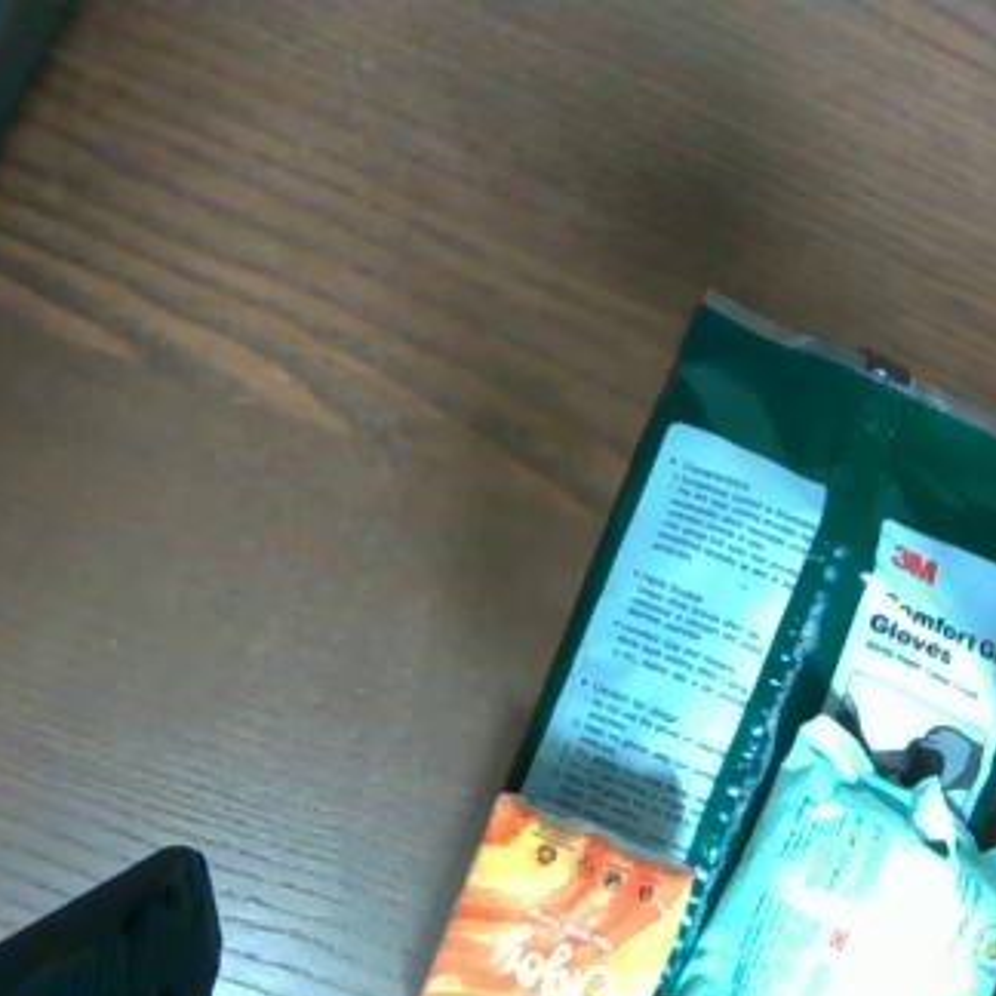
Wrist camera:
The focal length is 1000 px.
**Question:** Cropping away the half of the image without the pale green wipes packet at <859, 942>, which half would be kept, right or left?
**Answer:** right

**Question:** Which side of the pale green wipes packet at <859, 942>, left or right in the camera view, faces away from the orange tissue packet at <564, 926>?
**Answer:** right

